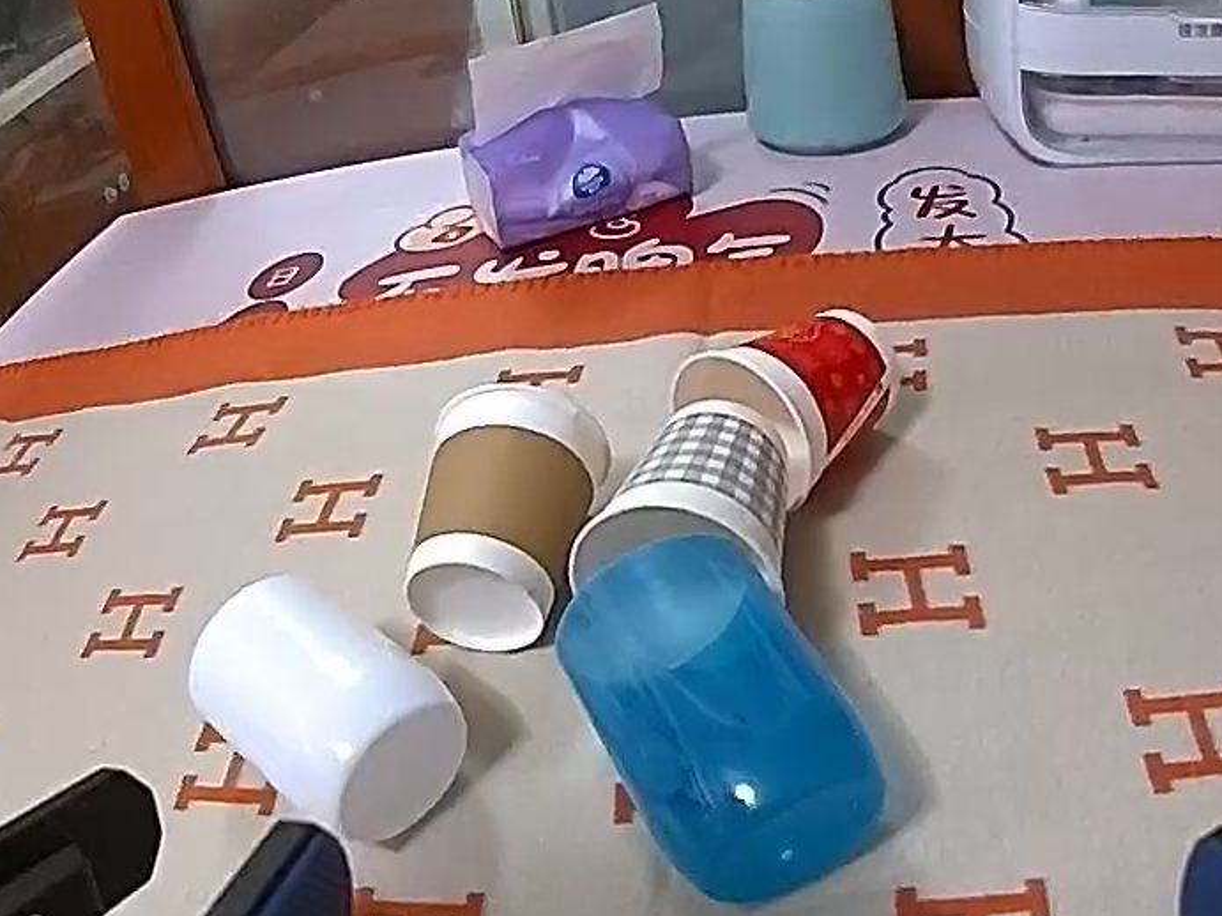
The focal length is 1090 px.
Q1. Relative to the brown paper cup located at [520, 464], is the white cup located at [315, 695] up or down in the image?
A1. down

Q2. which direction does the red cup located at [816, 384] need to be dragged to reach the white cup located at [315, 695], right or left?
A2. left

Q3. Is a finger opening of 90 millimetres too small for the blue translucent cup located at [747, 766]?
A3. nope

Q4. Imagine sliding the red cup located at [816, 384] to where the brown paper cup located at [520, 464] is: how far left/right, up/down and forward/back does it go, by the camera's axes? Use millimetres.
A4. left 110 millimetres; down 32 millimetres; back 21 millimetres

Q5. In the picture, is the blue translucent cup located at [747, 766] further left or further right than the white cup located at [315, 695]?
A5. right

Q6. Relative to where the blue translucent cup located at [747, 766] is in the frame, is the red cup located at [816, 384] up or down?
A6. up

